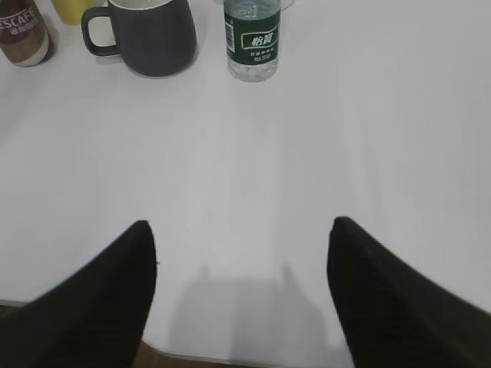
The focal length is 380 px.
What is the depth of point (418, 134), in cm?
34.9
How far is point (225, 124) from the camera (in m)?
0.37
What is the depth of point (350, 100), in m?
0.38
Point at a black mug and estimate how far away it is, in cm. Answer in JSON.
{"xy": [154, 31], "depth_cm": 36.5}
